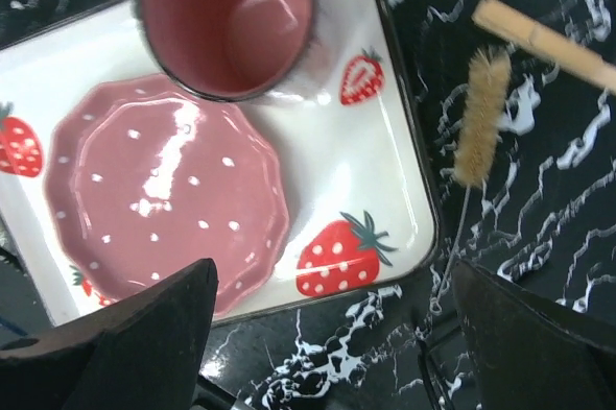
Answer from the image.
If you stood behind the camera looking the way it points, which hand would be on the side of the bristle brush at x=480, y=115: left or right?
right

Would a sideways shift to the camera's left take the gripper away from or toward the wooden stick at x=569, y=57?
away from

